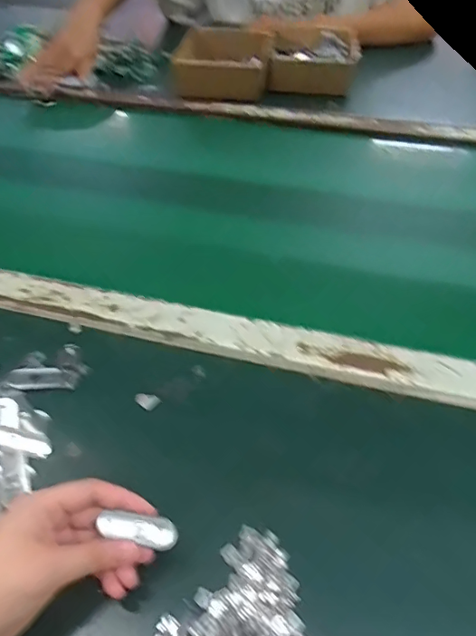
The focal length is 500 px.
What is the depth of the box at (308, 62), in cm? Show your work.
Endpoints: (270, 60), (359, 60)
Real size ~ 15.1 cm
Apparent size = 359 - 270 = 89 px
Distance from the camera = focal length * real size / apparent size = 500 * 15.1 / 89 = 84.8 cm
